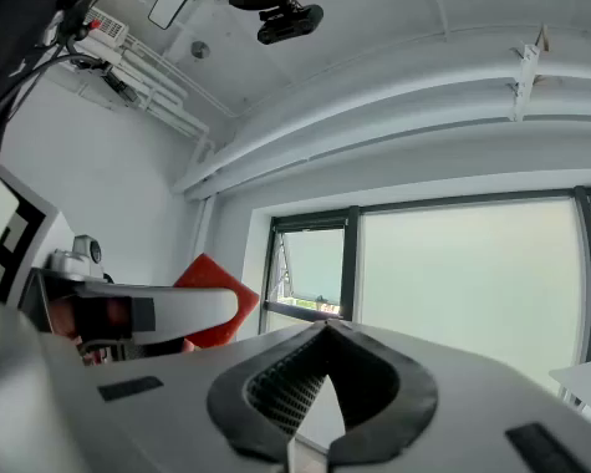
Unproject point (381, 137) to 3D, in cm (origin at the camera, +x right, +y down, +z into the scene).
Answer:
(47.6, -56.7, 91.4)

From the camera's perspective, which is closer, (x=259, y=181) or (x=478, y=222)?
(x=478, y=222)

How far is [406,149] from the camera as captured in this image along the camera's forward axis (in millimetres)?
934

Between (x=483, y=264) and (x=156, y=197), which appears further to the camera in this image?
(x=156, y=197)

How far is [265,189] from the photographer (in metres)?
1.71

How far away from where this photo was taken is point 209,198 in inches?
80.43

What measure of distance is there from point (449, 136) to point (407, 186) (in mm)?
381

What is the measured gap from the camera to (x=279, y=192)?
1573mm

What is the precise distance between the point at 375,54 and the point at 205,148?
216.3 centimetres

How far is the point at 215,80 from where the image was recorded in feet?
5.84

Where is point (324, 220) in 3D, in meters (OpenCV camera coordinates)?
(0.239, -0.131, 1.563)

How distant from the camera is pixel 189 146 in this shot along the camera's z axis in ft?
7.21

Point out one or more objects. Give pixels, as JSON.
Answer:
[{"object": "windows", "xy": [473, 283]}]

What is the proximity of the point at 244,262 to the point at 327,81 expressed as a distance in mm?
1806

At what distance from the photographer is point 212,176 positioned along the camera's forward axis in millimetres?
1822

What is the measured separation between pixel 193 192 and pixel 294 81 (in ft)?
5.46

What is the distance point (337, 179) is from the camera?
1213mm
